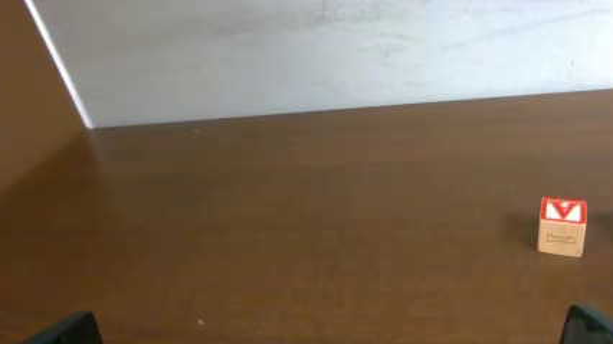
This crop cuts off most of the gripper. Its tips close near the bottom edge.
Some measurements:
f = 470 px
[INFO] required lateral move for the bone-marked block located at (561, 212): Right.
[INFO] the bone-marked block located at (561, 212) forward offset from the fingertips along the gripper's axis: 9 inches.
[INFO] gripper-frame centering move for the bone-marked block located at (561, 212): Right 6 inches / down 4 inches.
